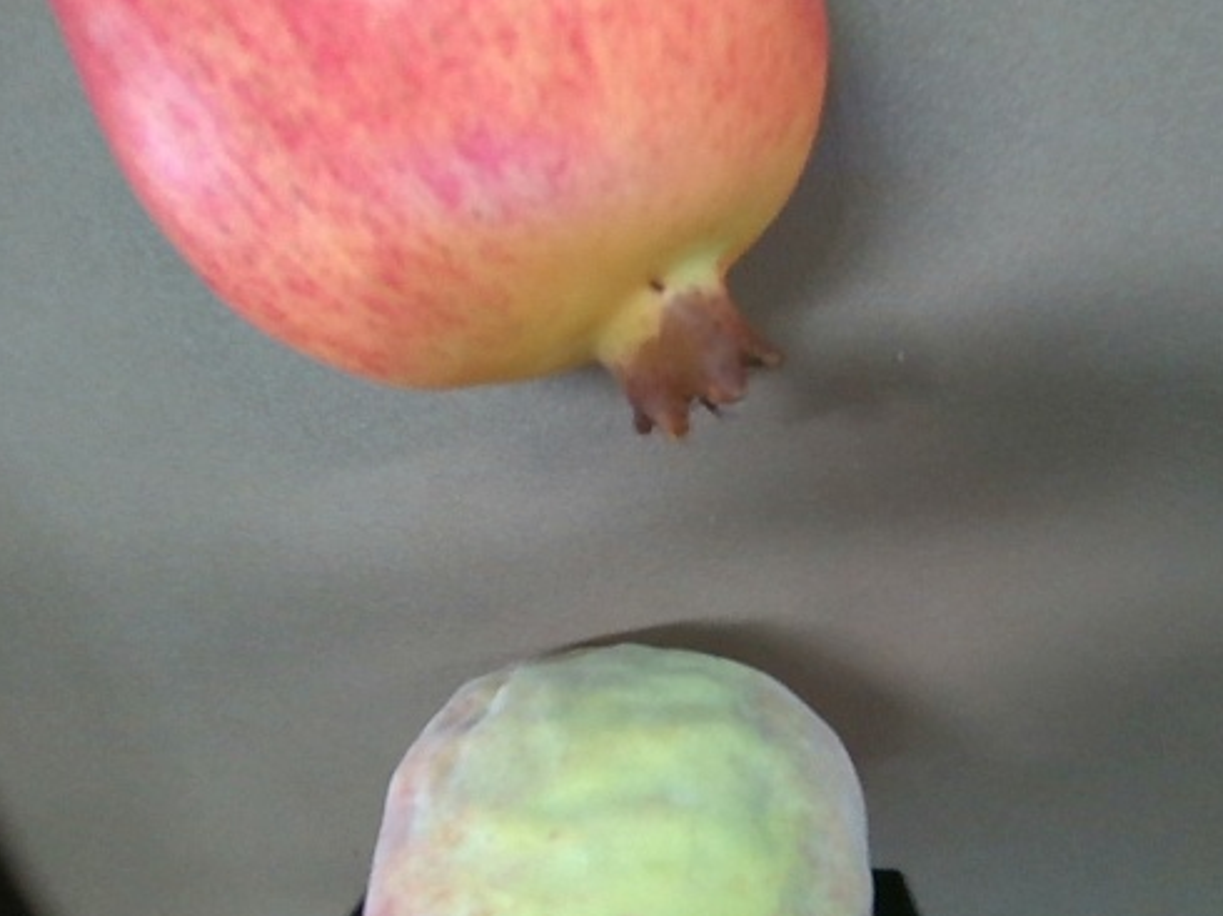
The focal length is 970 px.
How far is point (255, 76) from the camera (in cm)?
8.3
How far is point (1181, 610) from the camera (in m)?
0.148
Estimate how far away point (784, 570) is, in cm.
15.5
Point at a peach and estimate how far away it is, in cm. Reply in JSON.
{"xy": [622, 892], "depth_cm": 11.0}
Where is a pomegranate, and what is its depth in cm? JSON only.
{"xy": [448, 143], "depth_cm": 8.5}
